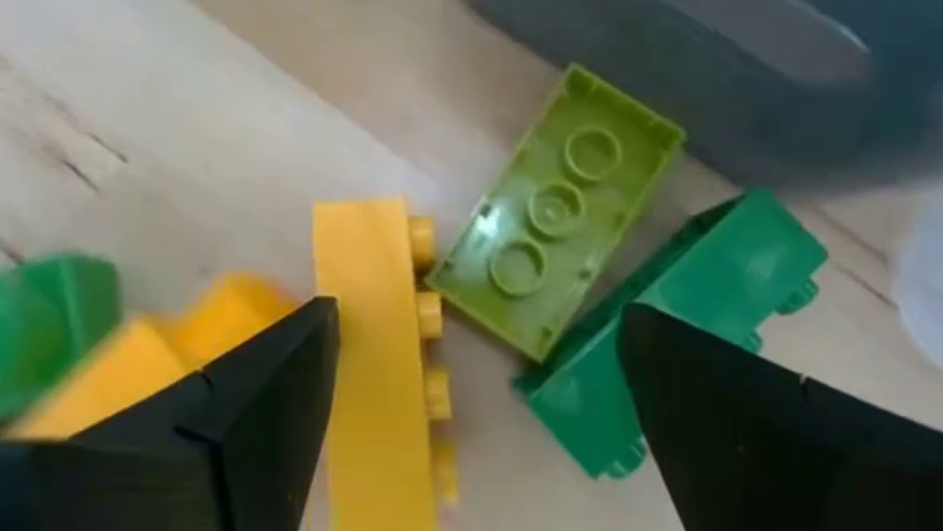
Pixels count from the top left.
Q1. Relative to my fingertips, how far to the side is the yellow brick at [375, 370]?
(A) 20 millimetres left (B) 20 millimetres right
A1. A

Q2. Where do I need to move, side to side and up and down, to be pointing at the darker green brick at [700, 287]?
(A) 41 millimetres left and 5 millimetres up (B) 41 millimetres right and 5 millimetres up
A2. B

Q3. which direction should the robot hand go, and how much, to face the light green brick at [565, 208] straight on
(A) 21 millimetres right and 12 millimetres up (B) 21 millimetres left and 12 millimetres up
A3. A

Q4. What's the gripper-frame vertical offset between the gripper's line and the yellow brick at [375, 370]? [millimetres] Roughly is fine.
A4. 7 millimetres down

